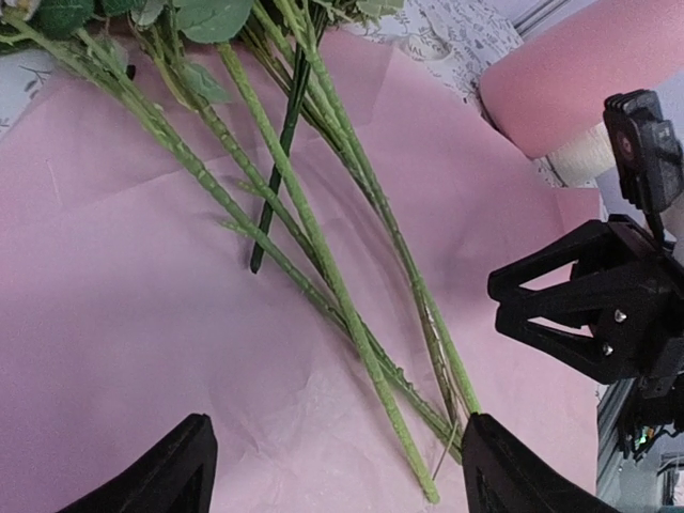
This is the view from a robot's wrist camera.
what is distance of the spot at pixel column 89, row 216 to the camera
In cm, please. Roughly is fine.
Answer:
About 13 centimetres.
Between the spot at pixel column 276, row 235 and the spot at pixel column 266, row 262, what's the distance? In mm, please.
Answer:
About 14 millimetres.
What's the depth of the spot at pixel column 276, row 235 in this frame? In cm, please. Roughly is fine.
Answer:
About 18 centimetres.
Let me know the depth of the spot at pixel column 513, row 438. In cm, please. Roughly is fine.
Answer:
About 7 centimetres.
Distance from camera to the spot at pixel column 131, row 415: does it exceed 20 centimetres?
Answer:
No.
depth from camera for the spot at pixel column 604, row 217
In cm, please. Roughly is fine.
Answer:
About 53 centimetres.
